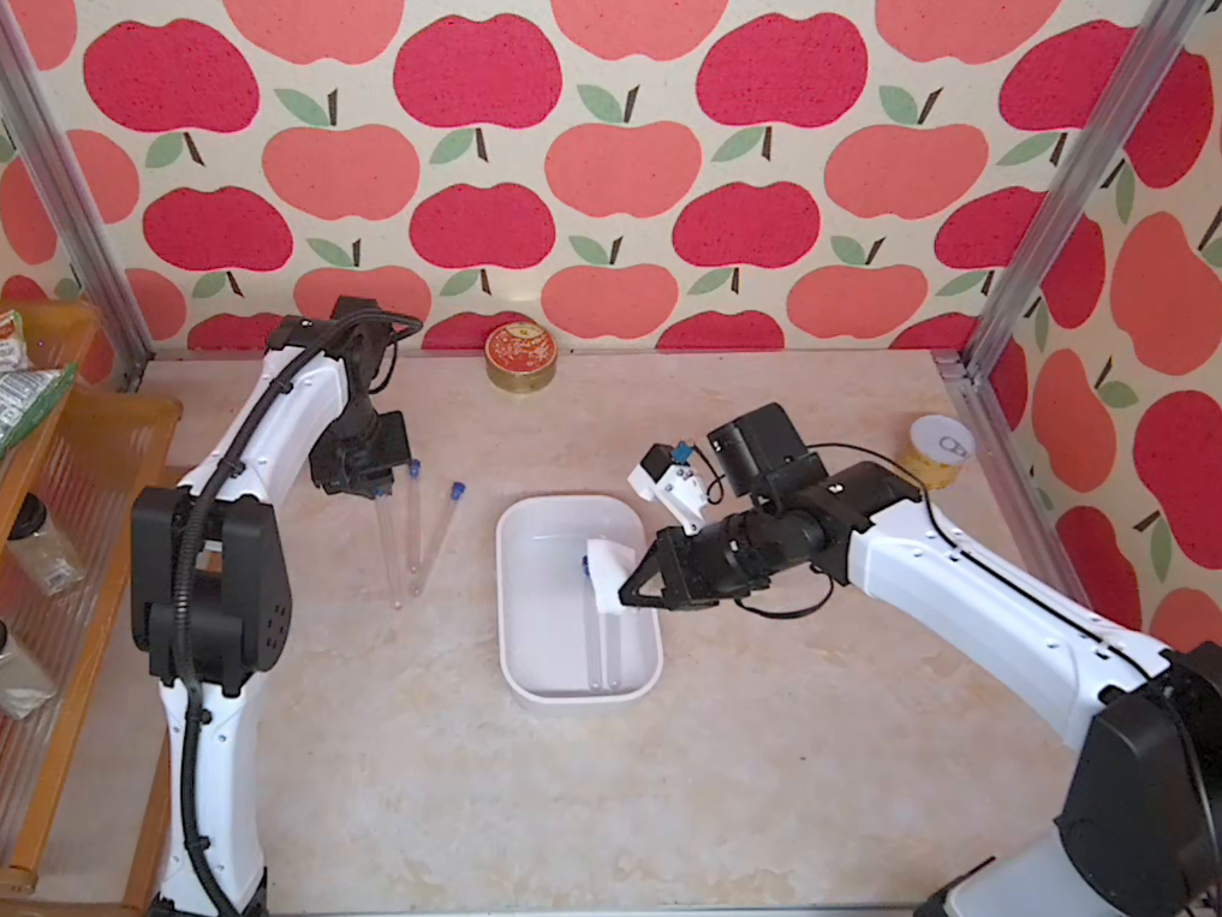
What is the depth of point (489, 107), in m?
1.00
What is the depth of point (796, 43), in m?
0.94
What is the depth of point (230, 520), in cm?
56.6
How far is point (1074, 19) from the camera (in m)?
0.91
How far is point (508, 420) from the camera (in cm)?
116.5
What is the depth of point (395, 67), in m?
0.96
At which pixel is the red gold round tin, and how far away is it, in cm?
(520, 356), 117.7 cm
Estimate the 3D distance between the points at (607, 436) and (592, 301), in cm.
19.2
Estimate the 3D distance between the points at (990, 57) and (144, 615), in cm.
99.8
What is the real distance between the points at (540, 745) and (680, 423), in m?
0.46
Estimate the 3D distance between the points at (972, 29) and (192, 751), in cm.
101.3
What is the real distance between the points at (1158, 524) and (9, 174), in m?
1.29
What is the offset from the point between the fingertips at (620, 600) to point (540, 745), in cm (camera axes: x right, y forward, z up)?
-7.2, 7.2, -16.0
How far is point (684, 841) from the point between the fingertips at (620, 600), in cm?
24.0
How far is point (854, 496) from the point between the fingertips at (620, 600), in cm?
26.7
